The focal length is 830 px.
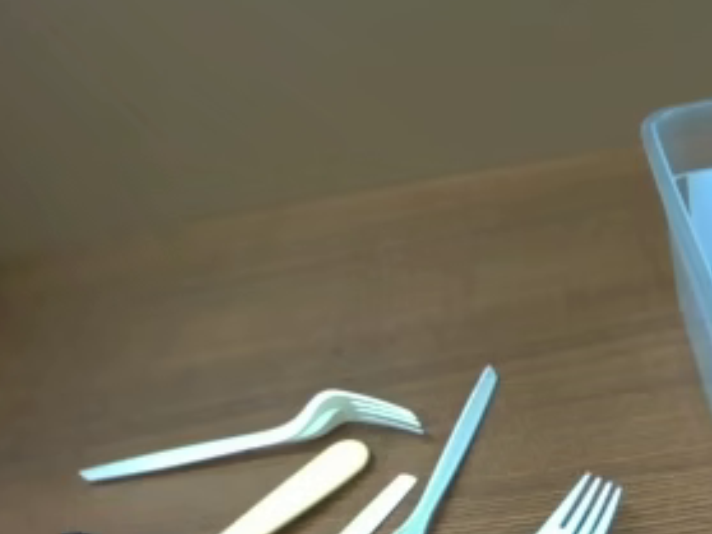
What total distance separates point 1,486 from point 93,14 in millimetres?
321

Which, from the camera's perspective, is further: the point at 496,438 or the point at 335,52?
the point at 335,52

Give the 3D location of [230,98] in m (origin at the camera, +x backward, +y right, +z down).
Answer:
(-0.617, -0.086, -0.119)

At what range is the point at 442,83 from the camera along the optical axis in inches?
23.11

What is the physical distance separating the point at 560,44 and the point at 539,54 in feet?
0.051

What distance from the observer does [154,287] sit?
0.591 metres

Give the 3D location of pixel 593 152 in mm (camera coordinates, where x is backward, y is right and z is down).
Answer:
(-594, 174, -85)

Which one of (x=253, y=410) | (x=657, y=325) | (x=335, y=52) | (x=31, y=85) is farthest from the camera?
(x=31, y=85)

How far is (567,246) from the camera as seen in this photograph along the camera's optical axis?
1.600ft

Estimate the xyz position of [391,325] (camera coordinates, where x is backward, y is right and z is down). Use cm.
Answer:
(-46.8, 2.1, 3.3)

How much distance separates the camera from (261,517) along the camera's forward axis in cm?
36.1

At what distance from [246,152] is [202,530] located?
33.3 cm

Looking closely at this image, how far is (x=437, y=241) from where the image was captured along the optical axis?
54.0cm

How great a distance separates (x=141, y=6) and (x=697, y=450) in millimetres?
463

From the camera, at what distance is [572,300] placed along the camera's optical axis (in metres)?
0.437

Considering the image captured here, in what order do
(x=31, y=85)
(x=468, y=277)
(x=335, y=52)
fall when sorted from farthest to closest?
(x=31, y=85)
(x=335, y=52)
(x=468, y=277)

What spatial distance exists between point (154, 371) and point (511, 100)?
11.75 inches

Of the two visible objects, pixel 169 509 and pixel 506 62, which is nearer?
pixel 169 509

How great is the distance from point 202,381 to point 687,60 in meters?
0.382

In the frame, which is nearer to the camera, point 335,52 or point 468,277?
point 468,277

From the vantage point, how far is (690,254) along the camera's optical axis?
11.28 inches

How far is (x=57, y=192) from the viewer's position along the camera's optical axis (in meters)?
0.677

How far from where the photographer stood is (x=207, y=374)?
1.565 feet
